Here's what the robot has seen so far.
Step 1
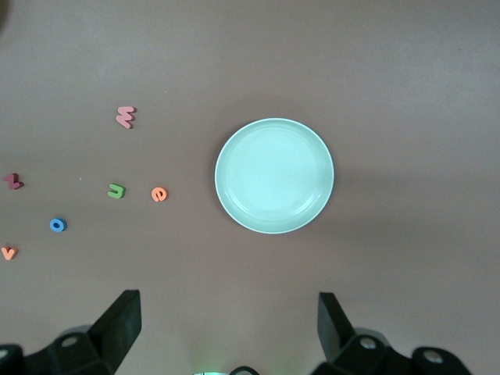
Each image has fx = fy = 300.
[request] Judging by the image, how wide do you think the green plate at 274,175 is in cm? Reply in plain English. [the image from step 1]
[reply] The span of the green plate at 274,175 from edge to edge is 19.9 cm.
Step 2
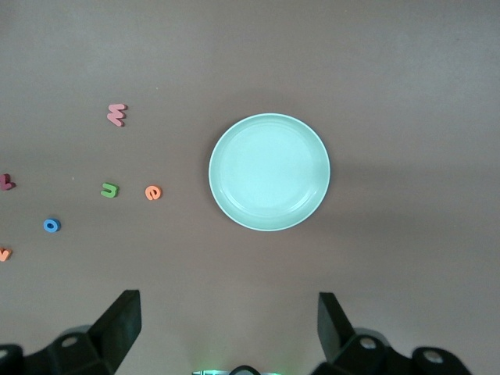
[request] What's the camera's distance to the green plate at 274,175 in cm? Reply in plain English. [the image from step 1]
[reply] Relative to the camera, the green plate at 274,175 sits at a depth of 52.5 cm.
